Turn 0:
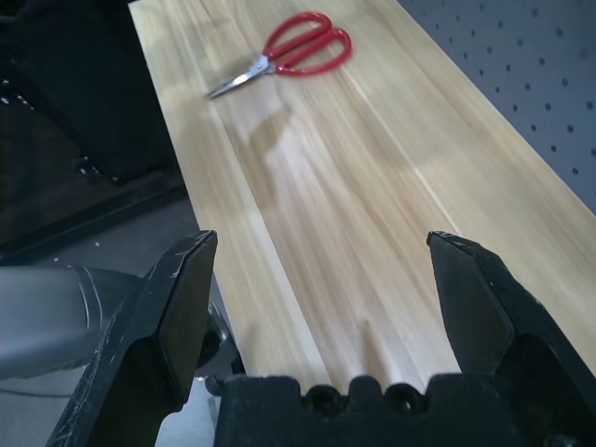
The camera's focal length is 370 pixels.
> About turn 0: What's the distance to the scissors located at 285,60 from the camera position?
Measured from the camera, the scissors located at 285,60 is 15.0 in away.
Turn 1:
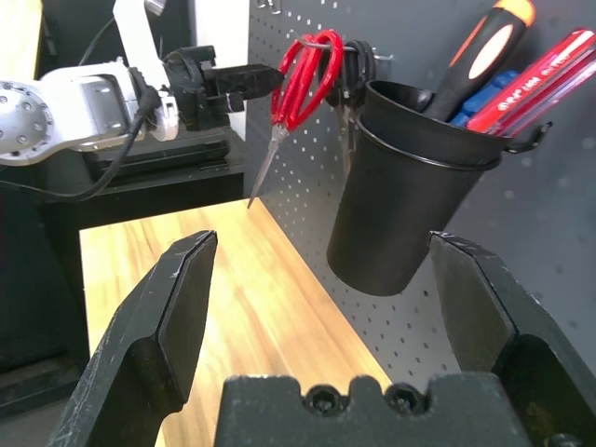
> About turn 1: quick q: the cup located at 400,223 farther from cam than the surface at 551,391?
Yep.
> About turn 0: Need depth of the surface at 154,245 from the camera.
Relative to the camera, the surface at 154,245 sits at a depth of 39.1 in.
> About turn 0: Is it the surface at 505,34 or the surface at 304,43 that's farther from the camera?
Of the two, the surface at 505,34 and the surface at 304,43, the farther is the surface at 304,43.
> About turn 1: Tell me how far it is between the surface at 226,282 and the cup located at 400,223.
The distance separating the surface at 226,282 and the cup located at 400,223 is roughly 13.3 in.
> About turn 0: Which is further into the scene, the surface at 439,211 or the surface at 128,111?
Of the surface at 439,211 and the surface at 128,111, the one with the larger depth is the surface at 128,111.
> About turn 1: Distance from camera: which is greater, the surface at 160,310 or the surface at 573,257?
Given the surface at 160,310 and the surface at 573,257, the farther one from the lens is the surface at 573,257.
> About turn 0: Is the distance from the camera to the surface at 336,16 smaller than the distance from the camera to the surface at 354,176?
Nope.
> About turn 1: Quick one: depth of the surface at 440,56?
The surface at 440,56 sits 10.6 in from the camera.
